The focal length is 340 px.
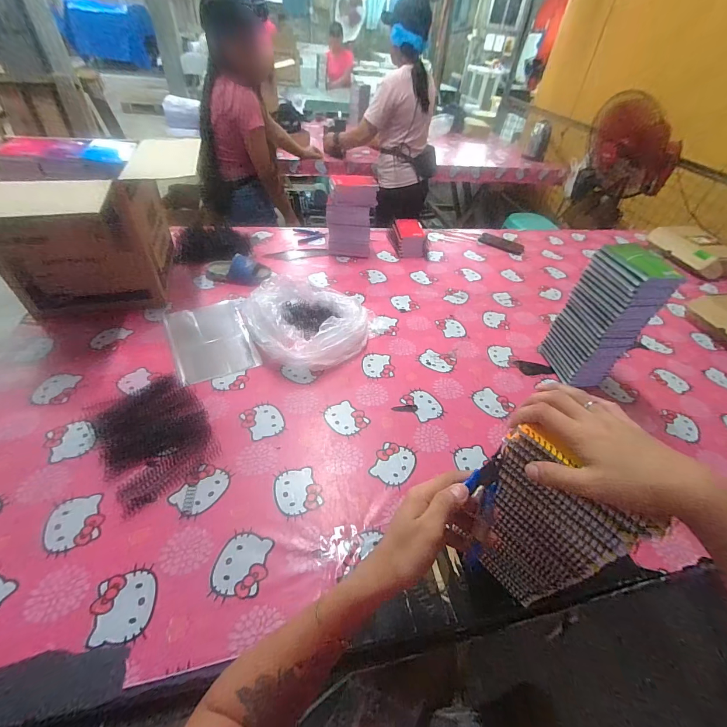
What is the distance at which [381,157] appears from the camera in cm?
189.8

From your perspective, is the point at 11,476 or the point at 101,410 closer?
the point at 11,476

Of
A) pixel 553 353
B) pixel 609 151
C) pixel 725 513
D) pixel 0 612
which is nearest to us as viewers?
pixel 725 513

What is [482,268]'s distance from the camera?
46.67 inches

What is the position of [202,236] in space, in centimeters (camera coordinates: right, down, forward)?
(-49.3, -38.8, 106.5)

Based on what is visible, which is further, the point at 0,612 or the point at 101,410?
the point at 101,410

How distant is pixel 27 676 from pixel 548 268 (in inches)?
59.72

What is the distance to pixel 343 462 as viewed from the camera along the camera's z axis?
1.992ft

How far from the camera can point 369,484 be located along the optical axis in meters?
0.579

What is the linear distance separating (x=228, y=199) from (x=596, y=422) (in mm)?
1664

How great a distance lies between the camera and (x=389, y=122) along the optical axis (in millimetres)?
1748

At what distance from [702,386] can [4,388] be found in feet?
5.093

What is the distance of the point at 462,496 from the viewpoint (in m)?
0.317

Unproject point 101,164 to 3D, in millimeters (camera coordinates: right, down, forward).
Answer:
(-579, -437, 770)

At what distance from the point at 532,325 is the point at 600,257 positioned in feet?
0.983

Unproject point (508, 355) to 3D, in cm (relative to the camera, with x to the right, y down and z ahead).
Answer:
(36.6, -2.0, 86.0)

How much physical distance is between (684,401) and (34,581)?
1259 mm

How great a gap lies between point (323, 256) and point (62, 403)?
31.07 inches

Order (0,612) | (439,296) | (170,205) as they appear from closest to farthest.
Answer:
(0,612)
(439,296)
(170,205)

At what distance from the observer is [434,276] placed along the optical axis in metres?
1.121

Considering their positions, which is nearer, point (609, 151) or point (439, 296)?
point (439, 296)

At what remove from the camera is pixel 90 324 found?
808 millimetres

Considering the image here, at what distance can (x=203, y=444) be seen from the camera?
0.612 m
